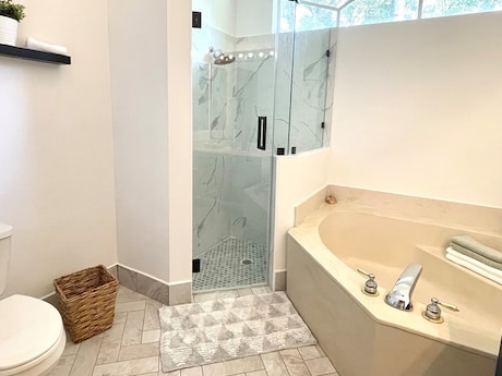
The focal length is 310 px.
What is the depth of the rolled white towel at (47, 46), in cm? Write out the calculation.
Edge pixels: (25, 41), (68, 54)
True size ≈ 24.2 cm
Size in pixels = √((68 - 25)² + (54 - 41)²) = 45 px
Distance from the camera = focal length · true size / size in pixels = 310 · 24.2 / 45 = 166.7 cm
